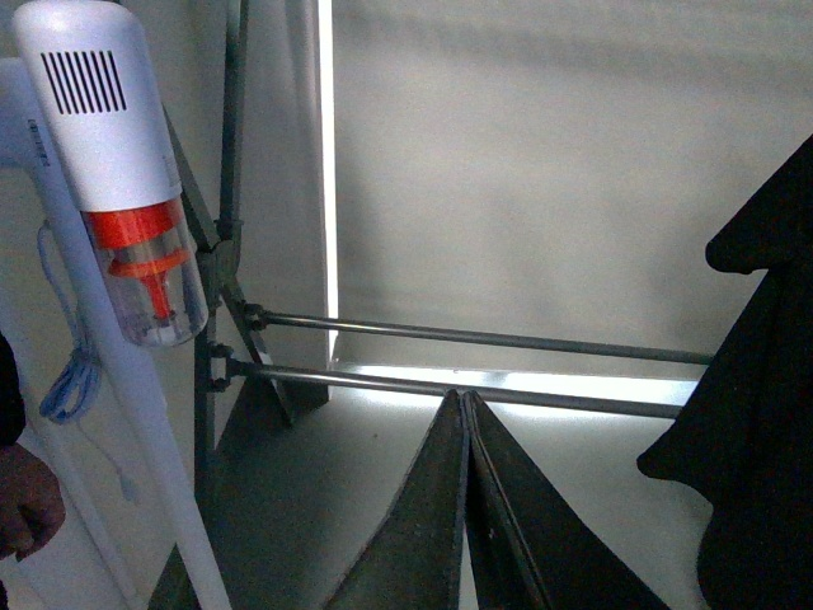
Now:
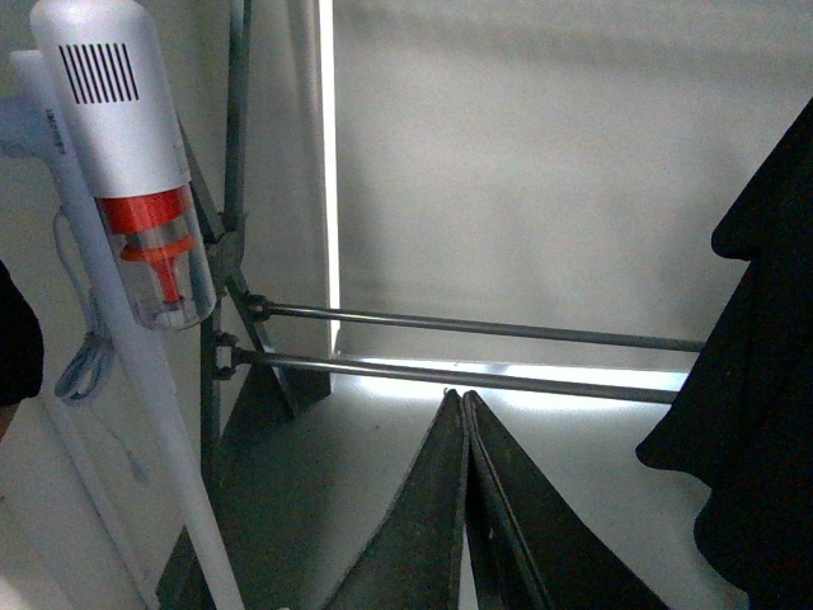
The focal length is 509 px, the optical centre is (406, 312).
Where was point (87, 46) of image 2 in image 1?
[70, 53]
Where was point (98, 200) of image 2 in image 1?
[84, 213]
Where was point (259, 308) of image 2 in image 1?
[256, 317]
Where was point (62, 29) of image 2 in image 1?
[45, 36]
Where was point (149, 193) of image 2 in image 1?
[137, 207]
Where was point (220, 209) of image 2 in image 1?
[215, 216]
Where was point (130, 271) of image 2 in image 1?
[118, 286]
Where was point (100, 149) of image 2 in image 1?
[86, 161]
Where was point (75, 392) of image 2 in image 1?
[62, 410]
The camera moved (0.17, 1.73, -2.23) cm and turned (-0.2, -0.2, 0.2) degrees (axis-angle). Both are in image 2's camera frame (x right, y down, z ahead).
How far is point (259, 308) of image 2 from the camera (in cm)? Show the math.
Match in image 1: (256, 317)
Lens distortion: small
Corrected for the turn = (256, 317) rotated by (0.2, 0.2, -0.2) degrees = (258, 316)
Shift in y = 316 - 308 = 8 px, too small to triangulate
Estimated depth: about 110.9 cm
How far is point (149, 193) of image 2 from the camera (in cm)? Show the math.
Match in image 1: (137, 207)
Lens distortion: small
Corrected for the turn = (137, 207) rotated by (0.2, 0.2, -0.2) degrees = (139, 206)
Shift in y = 206 - 193 = 13 px
Pixels from centre = 206 - 312 = -106 px
Depth = (focal length * move down - pixels from centre * move ahead) / shift = (509 * 1.73 - (-106) * (-2.23)) / 13 = (880.57 - 236.38) / 13 = 644.19 / 13 = 49.6 cm
